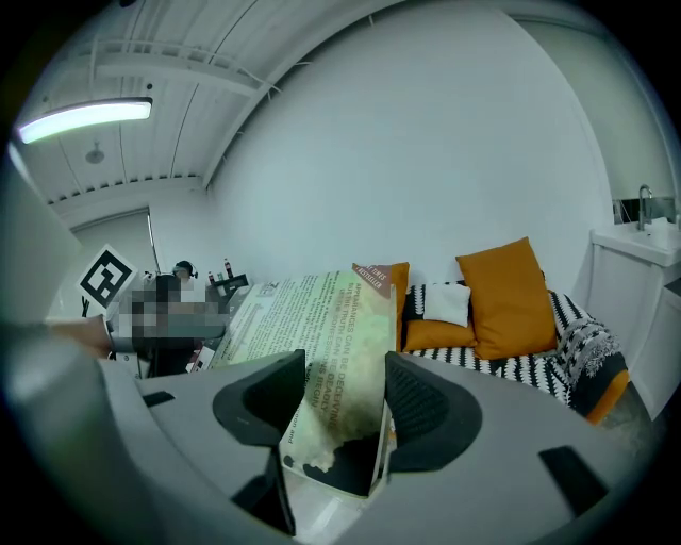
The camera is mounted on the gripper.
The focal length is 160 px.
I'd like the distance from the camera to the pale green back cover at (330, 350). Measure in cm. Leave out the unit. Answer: 11.9
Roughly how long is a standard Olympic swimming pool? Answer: 50 metres
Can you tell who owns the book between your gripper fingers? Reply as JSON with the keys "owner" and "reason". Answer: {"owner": null, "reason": "The photo doesn't show who owns the book."}
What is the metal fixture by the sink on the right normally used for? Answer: Running water into the sink
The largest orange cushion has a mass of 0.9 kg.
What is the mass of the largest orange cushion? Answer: 0.9 kg
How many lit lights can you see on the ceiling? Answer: One
